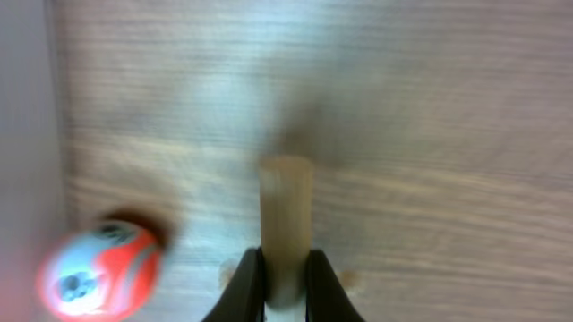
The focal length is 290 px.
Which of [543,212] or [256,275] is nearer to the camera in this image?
[256,275]

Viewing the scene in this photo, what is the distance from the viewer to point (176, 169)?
0.189 m

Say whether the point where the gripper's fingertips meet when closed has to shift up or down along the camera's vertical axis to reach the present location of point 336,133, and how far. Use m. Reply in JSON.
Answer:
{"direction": "up", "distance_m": 0.051}

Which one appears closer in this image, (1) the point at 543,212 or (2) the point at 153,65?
(2) the point at 153,65

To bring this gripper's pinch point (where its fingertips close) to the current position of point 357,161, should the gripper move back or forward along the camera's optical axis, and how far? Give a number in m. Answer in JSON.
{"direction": "forward", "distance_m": 0.093}

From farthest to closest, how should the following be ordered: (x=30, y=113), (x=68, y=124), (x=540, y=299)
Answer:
(x=540, y=299)
(x=68, y=124)
(x=30, y=113)

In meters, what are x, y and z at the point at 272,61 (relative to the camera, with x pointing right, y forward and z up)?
(-0.007, 0.170, 0.058)

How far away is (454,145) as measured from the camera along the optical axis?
0.184 m

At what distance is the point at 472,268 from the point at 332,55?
0.183m

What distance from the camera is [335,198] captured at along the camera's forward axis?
19.5 centimetres

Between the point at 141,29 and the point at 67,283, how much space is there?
0.475 feet

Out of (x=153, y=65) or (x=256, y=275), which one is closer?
(x=256, y=275)

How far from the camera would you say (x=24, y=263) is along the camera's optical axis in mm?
165

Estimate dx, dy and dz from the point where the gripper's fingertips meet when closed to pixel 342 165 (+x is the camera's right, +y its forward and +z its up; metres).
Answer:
(0.038, 0.093, 0.032)

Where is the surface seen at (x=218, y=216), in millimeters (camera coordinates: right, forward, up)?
(-45, 199, -38)

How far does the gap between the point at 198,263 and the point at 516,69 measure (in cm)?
24.1

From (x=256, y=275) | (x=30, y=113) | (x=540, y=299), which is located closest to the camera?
(x=256, y=275)

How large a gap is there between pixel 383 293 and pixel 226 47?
204 millimetres

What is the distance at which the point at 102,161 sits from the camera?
7.39 inches

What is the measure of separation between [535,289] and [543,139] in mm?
117

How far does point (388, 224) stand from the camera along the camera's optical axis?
20.0 centimetres

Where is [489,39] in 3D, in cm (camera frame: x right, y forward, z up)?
(11.9, 16.6, 7.0)

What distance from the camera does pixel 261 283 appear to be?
7.8 cm

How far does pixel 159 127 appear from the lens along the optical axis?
181 millimetres

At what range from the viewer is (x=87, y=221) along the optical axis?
0.200 m

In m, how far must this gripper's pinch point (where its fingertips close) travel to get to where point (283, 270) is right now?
0.012

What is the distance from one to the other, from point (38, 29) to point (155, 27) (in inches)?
2.35
